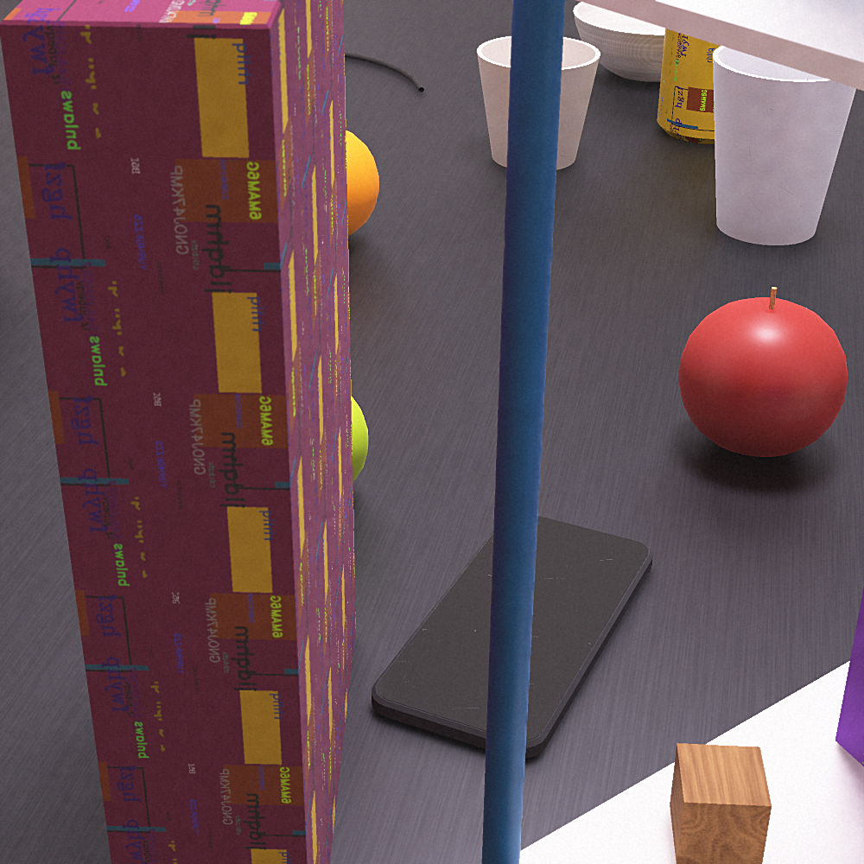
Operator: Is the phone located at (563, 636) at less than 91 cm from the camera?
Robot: yep
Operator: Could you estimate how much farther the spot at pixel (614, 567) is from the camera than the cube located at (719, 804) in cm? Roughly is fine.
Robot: My estimate is 15 cm.
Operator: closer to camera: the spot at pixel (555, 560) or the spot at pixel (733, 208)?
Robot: The spot at pixel (555, 560), it seems.
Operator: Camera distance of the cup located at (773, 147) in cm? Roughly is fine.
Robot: 92 cm, roughly.
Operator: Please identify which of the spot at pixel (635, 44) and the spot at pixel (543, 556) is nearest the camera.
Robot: The spot at pixel (543, 556) is the nearer one.
